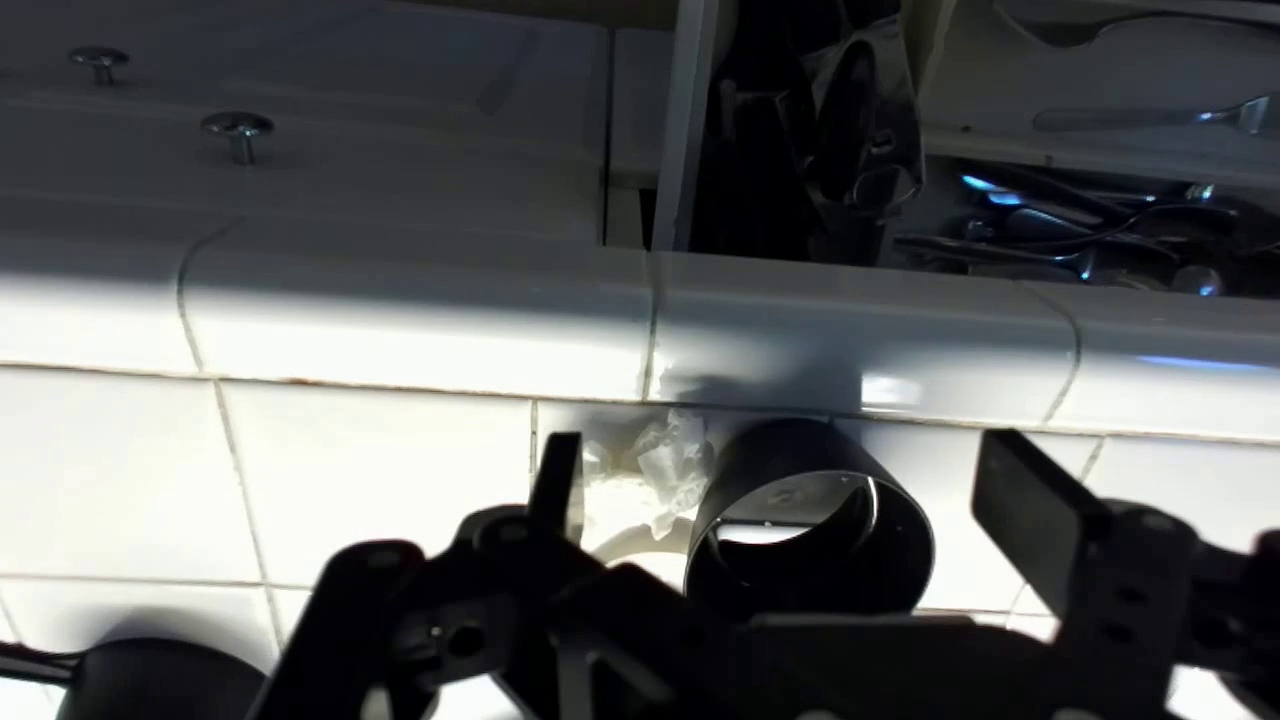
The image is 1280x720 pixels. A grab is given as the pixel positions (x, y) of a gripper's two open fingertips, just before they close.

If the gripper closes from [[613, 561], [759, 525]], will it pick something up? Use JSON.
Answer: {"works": true}

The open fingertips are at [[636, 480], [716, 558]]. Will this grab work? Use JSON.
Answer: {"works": false, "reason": "slips"}

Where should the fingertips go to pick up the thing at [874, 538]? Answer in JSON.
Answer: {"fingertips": [[612, 530], [745, 510]]}

